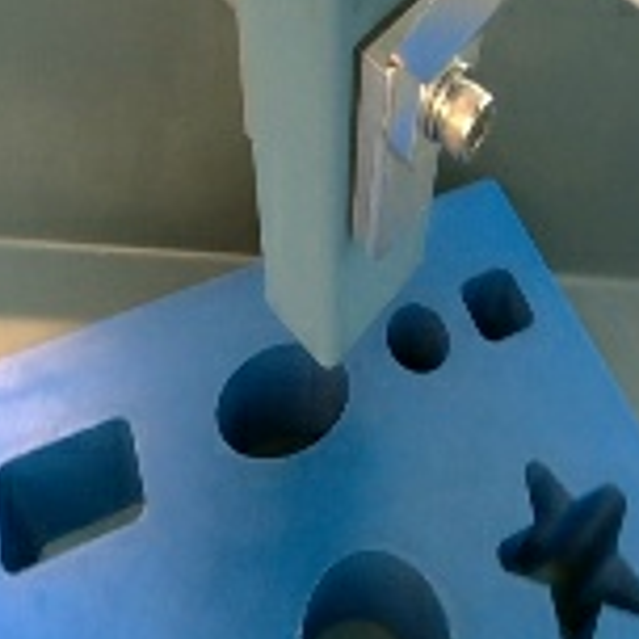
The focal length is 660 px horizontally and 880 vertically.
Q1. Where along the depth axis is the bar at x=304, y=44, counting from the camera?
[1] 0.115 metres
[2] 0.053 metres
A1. [1] 0.115 metres

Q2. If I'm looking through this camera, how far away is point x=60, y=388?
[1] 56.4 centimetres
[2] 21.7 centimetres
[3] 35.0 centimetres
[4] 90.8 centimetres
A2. [2] 21.7 centimetres

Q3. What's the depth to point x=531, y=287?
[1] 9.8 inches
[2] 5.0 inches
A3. [1] 9.8 inches

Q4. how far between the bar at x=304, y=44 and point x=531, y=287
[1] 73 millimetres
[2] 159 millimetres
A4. [2] 159 millimetres

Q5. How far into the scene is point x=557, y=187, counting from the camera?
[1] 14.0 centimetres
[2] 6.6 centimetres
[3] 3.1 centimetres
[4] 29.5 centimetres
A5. [4] 29.5 centimetres

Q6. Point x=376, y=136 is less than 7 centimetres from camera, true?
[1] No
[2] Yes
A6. [1] No

